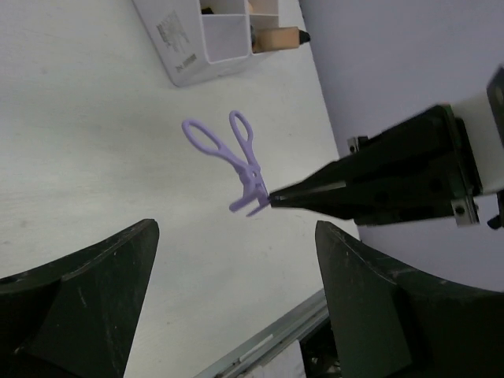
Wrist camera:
<question>The distance from the gripper fingertips to the lilac clip is what? (Unit: cm)</question>
<answer>10</answer>
<question>how far is the white box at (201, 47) off the gripper centerline, left or right? (Unit: cm) Positive means left.</question>
<answer>5</answer>
<question>I need the approach-axis distance from the fingertips to the white box. (Unit: cm)</question>
<answer>28</answer>
